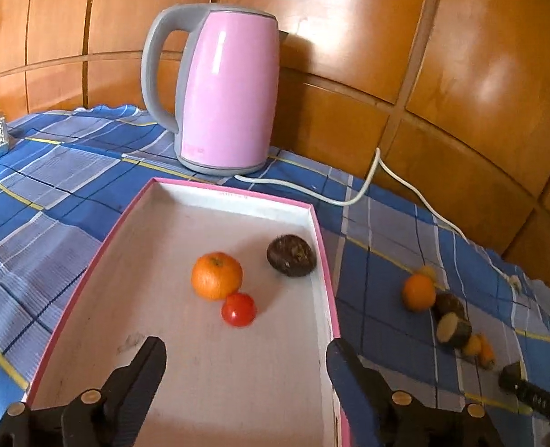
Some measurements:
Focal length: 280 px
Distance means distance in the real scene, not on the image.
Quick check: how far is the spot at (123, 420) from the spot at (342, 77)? about 21.3 inches
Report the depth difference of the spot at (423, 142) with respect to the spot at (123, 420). about 16.1 inches
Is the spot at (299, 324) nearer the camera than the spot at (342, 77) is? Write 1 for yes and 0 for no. 1
